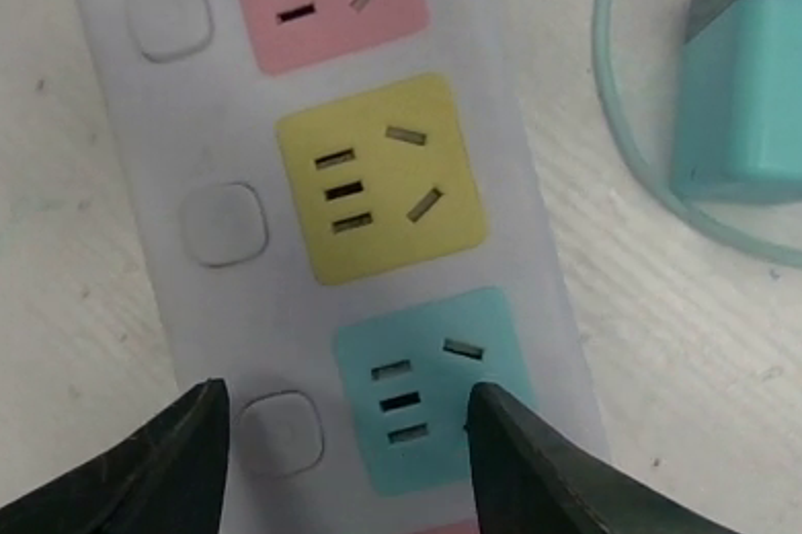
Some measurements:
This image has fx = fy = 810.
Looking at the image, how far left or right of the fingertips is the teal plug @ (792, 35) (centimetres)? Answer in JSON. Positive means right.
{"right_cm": 7.5}
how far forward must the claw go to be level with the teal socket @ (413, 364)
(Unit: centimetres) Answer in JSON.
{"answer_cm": 0.7}
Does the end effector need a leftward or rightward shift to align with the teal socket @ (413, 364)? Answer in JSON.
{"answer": "right"}
